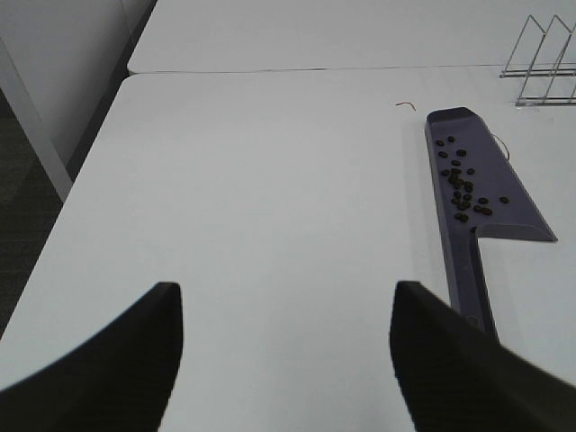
How far is point (152, 52) to point (131, 330)? I need it in cm.
69.3
How much distance lies between point (251, 95) and point (454, 86), point to point? I need it in cm.
28.2
From the camera's point of view, which is nearer: point (260, 366) or point (131, 330)?
point (131, 330)
Please report the distance between the lens and point (152, 52). I need it in cm.
70.8
Quick one: depth of point (454, 86)? I need it in cm.
62.1
What's the distance from my viewpoint to point (251, 95)? I need it in cm.
62.3
Is point (400, 148) more than 20 cm from where the picture was taken? True or false?
True
